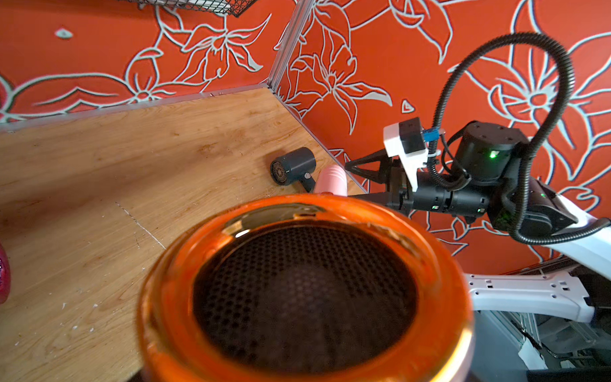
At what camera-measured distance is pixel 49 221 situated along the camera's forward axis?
28.4 cm

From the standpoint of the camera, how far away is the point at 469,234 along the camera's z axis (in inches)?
22.08

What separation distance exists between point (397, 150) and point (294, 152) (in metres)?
0.34

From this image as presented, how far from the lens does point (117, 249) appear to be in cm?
31.2

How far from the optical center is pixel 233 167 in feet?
1.61

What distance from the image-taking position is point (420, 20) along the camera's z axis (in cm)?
52.2

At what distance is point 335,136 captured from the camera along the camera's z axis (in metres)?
0.77

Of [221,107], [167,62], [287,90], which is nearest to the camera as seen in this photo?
[167,62]

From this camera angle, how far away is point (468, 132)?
0.26 metres

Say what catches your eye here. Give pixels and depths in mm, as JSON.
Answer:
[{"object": "dark hair dryer", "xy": [293, 165], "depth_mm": 528}]

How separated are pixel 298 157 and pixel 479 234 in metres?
0.47

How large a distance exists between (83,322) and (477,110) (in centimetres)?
79.2

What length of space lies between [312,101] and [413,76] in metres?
0.30

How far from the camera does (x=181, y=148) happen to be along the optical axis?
17.26 inches

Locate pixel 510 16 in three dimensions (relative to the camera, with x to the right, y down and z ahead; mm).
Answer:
(423, -337, 455)

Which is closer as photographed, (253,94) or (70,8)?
(70,8)

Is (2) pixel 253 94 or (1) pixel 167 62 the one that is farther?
(2) pixel 253 94

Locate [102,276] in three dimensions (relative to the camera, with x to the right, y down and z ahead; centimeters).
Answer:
(-26.0, 10.3, 29.1)
